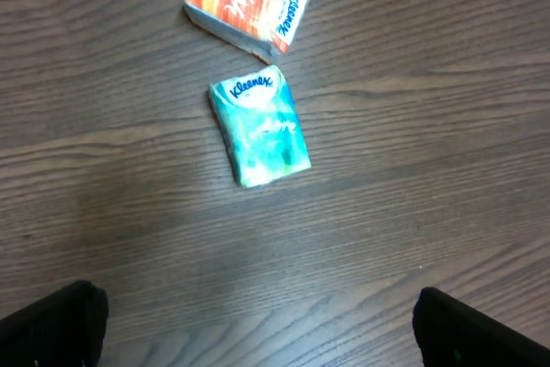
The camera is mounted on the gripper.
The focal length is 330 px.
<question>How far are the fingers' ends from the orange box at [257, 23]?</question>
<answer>About 18.4 centimetres.</answer>
